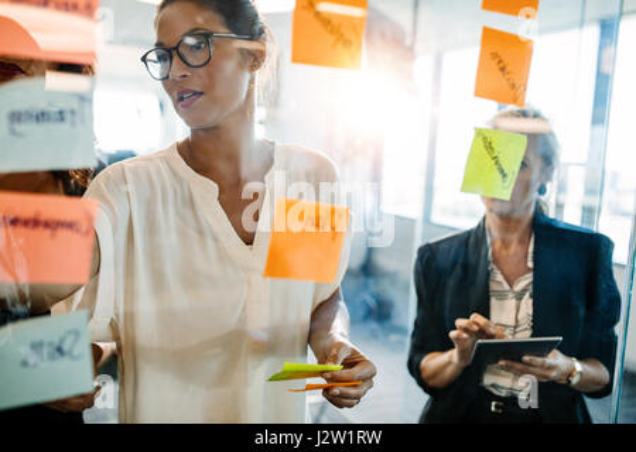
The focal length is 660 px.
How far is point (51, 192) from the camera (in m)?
0.664
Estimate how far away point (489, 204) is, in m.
1.029
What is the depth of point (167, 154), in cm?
73.3
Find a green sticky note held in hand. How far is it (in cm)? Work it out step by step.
Pixel: (301, 372)
Endpoints: (267, 380), (341, 366)
Size in pixels = √((341 − 267)² + (380 − 366)²) = 75 px
Physical size ≈ 8.0 cm
Distance = focal length × physical size / size in pixels = 660 × 8.0 / 75 = 70.4 cm
